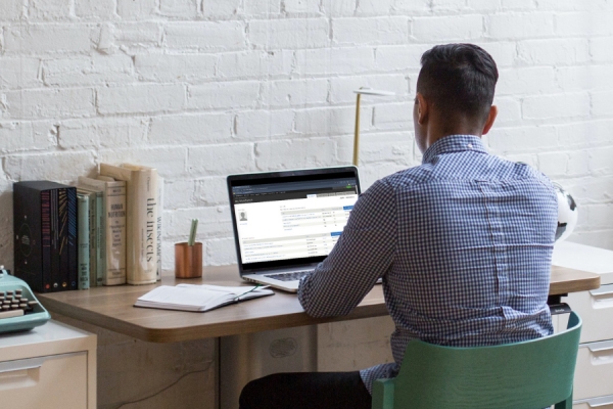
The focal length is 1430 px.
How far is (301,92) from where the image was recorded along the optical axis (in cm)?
419

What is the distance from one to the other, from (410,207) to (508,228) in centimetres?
22

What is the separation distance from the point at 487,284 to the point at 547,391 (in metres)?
0.25

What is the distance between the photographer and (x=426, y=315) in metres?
2.85

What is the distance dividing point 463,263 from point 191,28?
1.40 m

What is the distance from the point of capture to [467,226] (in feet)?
9.23

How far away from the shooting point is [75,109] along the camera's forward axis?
145 inches

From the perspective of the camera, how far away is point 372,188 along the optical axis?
9.46 feet

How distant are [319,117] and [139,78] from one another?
660 millimetres

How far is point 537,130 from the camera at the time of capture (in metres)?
4.80

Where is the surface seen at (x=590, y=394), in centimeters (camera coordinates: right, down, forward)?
(83, 55, 416)

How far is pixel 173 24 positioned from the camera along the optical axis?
3.85m

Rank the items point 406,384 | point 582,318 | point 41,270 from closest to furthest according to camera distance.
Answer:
point 406,384, point 41,270, point 582,318

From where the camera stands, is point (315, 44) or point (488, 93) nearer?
point (488, 93)

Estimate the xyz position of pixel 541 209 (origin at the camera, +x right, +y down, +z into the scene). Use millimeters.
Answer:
(492, 10, 2977)

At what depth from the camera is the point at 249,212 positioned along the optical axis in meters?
3.74

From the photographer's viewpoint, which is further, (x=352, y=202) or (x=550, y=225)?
(x=352, y=202)

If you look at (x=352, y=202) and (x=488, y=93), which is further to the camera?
(x=352, y=202)

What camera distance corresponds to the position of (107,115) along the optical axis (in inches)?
148

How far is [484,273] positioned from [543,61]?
6.88ft

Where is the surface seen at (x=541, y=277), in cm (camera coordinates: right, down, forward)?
(49, 15, 296)

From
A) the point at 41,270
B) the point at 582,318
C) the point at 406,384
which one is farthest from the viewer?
the point at 582,318

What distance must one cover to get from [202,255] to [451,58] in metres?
1.21
